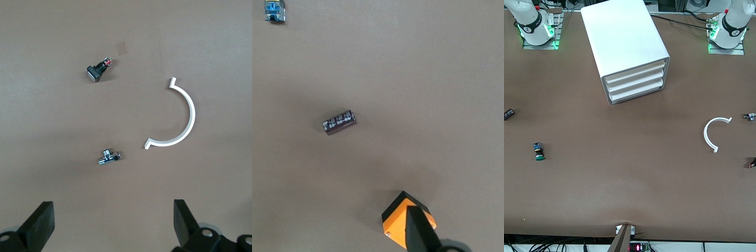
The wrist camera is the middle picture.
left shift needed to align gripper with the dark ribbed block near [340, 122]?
No.
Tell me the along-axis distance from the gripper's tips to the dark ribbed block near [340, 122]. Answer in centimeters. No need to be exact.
That'd be 40 cm.
